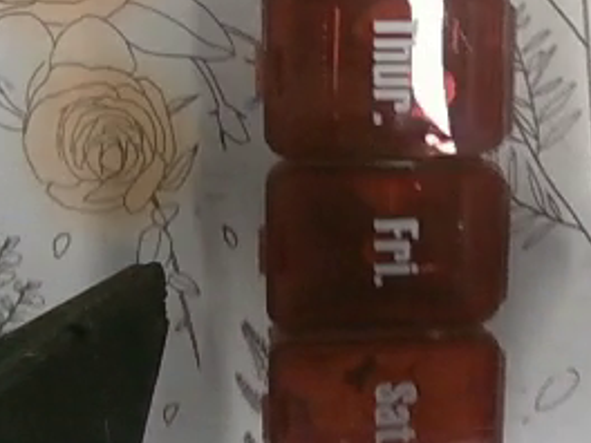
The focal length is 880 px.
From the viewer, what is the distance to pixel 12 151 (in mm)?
160

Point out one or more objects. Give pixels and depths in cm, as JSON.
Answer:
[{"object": "containers", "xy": [379, 72], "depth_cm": 13.3}]

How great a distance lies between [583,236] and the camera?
6.44 inches

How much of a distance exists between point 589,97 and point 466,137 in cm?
3.6

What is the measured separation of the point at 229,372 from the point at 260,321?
0.038ft

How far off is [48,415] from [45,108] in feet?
0.22

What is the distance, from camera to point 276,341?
0.14 m

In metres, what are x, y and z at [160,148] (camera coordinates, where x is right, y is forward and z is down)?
(-0.024, 0.160, -0.013)

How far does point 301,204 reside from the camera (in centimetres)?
13.8

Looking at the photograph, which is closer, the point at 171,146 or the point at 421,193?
the point at 421,193

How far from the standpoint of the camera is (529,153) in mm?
160

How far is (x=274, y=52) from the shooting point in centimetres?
13.4

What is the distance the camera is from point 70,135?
0.523 feet

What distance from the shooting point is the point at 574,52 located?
0.16 meters

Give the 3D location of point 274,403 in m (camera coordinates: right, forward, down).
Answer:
(-0.003, 0.146, 0.029)

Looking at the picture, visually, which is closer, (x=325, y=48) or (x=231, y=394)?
(x=325, y=48)
